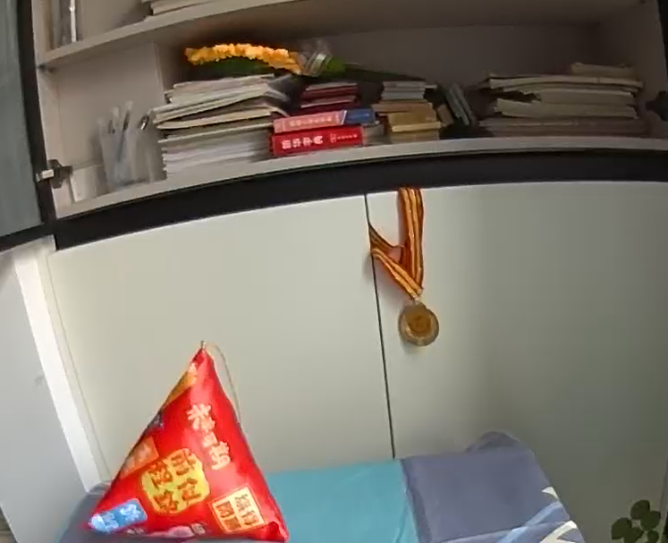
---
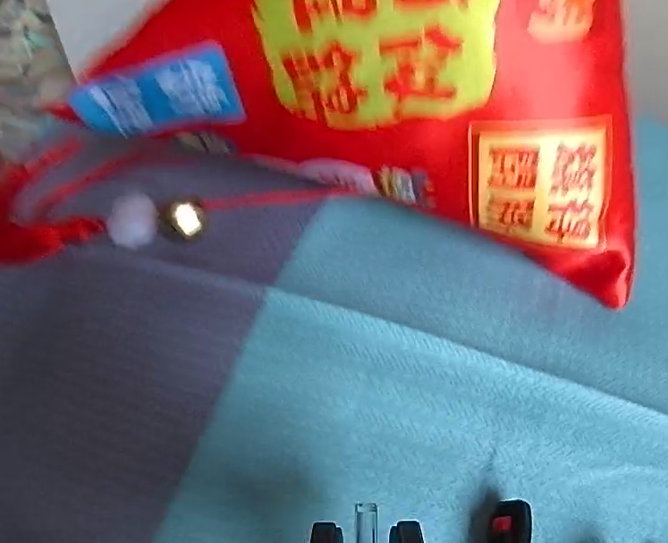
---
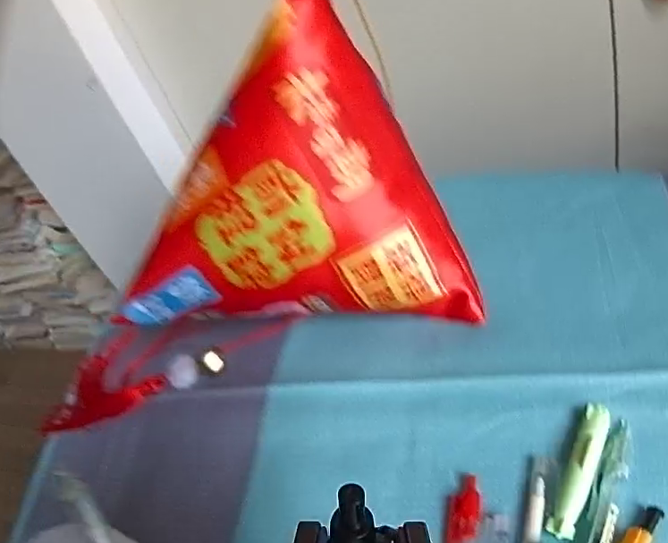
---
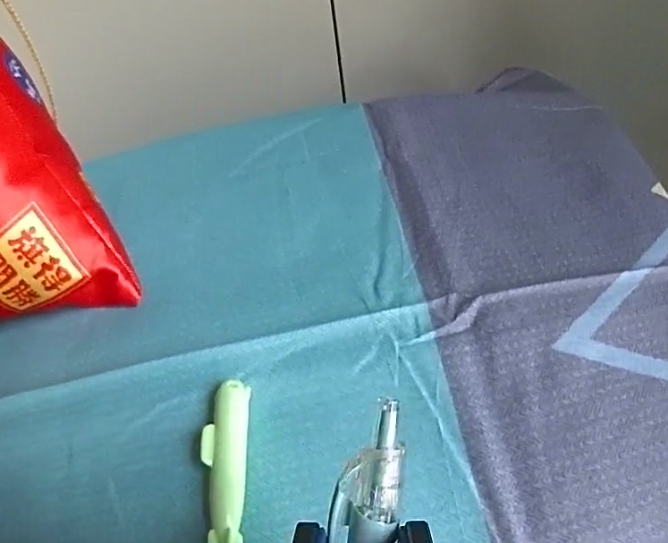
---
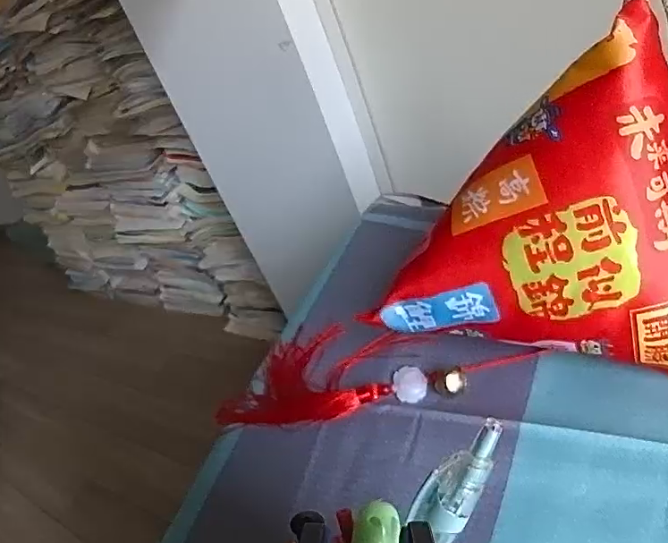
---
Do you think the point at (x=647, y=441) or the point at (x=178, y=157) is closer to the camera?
the point at (x=647, y=441)
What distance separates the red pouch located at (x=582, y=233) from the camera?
22.6 centimeters
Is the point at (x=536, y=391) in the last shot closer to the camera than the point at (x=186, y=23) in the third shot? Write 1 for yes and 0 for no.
1
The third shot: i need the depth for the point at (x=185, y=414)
32.0 centimeters
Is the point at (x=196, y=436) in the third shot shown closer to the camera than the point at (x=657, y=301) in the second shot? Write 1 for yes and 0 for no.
0
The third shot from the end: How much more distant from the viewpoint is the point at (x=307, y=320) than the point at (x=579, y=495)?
13.8 centimeters
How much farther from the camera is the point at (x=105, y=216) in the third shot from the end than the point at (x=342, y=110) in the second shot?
60.9 centimeters
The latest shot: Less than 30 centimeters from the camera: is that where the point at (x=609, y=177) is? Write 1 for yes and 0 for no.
1
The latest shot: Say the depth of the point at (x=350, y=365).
34.4 centimeters
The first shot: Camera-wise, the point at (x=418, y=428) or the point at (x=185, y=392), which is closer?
the point at (x=185, y=392)
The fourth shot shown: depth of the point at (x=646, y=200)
26.6 centimeters
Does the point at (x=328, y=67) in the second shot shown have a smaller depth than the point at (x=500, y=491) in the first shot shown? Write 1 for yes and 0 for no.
1
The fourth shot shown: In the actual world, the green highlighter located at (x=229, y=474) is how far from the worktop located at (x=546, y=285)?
15.5 centimeters
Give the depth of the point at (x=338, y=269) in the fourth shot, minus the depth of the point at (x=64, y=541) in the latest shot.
-68.0 centimeters
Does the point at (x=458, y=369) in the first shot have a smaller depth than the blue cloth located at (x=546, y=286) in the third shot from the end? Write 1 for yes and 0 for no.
0
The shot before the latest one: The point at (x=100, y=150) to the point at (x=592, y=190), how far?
49.7 centimeters
